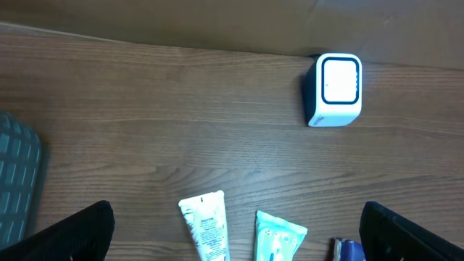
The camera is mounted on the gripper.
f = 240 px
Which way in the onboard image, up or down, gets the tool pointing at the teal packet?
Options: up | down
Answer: down
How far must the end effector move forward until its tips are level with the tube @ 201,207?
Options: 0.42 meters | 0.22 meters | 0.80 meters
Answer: 0.22 meters
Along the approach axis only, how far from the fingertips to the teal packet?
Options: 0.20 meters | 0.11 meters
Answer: 0.20 meters
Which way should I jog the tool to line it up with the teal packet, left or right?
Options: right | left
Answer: right
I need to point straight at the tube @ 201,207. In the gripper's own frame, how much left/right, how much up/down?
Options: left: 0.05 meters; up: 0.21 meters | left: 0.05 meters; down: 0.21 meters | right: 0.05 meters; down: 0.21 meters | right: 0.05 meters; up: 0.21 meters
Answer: left: 0.05 meters; down: 0.21 meters
